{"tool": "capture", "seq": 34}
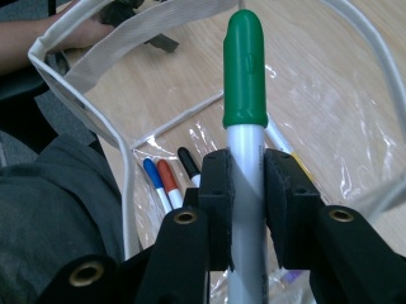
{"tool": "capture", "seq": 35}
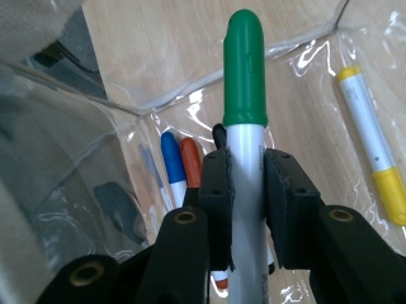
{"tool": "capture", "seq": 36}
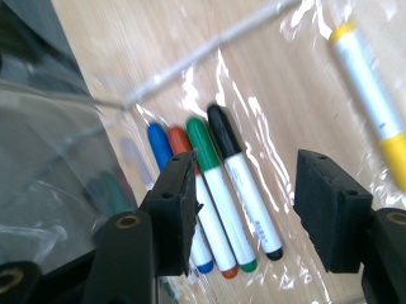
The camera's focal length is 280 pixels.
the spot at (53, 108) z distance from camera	32 centimeters
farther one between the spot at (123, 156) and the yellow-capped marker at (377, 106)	The spot at (123, 156)
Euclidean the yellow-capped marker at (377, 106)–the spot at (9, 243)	31 centimeters
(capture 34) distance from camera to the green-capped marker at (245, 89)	11 centimeters
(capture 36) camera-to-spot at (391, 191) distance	20 centimeters
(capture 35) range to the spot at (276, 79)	24 centimeters
